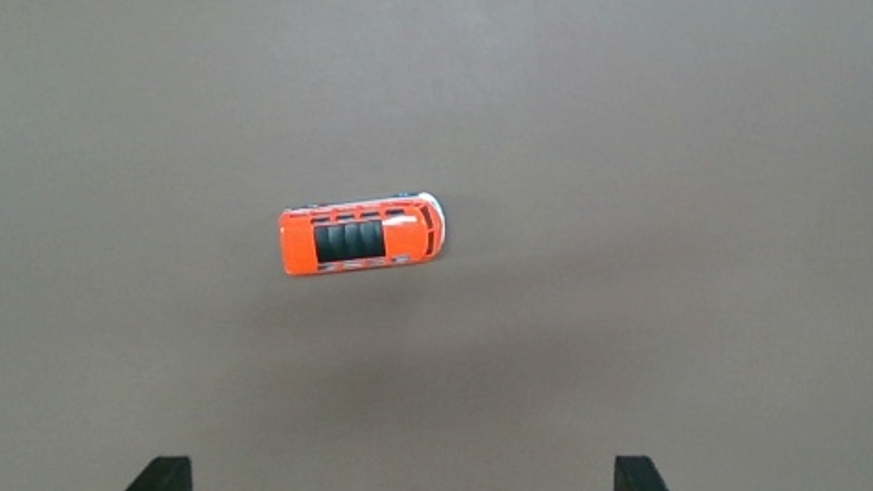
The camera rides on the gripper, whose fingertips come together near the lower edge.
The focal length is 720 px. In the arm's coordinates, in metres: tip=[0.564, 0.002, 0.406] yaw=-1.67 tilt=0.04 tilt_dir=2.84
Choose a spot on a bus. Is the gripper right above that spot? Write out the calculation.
Bus: at (364, 242)
Spot straight below the gripper: (441, 214)
Gap right in the image ≈ -0.055 m
Gap up in the image ≈ -0.015 m
Image right, in the arm's axes = (cos(yaw), sin(yaw)) = (cos(-1.67), sin(-1.67)) = (-0.099, -0.995)
Image up, in the arm's axes = (-sin(yaw), cos(yaw)) = (0.995, -0.099)
Move = gap right × image right + gap up × image up = -0.055 × (-0.099, -0.995) + (-0.015) × (0.995, -0.099) = (-0.009, 0.056) m
Goal = tip + move = (0.564, 0.002) + (-0.009, 0.056) = (0.555, 0.058) m
Length of the move = √((-0.009)² + 0.056²) = 0.057 m
Lined up (within 0.02 m)? 0.057 ≥ 0.02, so no
